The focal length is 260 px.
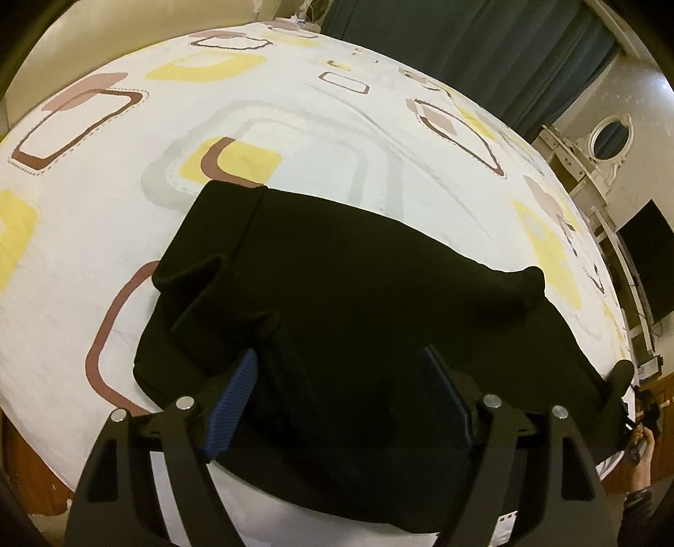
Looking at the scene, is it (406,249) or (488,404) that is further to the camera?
(406,249)

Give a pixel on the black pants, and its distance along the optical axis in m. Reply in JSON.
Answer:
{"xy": [358, 295], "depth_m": 0.156}

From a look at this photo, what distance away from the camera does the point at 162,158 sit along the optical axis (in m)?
0.179

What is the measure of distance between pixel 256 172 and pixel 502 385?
10.74 inches

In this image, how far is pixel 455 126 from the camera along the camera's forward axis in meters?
0.502

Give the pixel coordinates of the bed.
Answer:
(105, 253)

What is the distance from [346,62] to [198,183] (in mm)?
685

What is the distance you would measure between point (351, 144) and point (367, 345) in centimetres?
23.6

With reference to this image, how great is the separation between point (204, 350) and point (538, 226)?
55.1 cm

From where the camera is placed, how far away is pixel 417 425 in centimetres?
13.0

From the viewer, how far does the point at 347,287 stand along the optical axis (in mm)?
156

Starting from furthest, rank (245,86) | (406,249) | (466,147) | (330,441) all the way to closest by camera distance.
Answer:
(466,147) > (245,86) > (406,249) > (330,441)

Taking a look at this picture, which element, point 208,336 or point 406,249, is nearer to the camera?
point 208,336

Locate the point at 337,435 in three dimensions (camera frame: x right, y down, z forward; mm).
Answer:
(-1, 81, 118)

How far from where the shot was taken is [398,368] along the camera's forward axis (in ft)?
0.475

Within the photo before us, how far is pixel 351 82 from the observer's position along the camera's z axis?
16.94 inches

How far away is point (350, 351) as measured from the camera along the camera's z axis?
0.466 feet

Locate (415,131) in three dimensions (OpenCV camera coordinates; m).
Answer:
(0.130, -0.257, 0.368)

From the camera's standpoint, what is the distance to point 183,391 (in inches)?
3.98
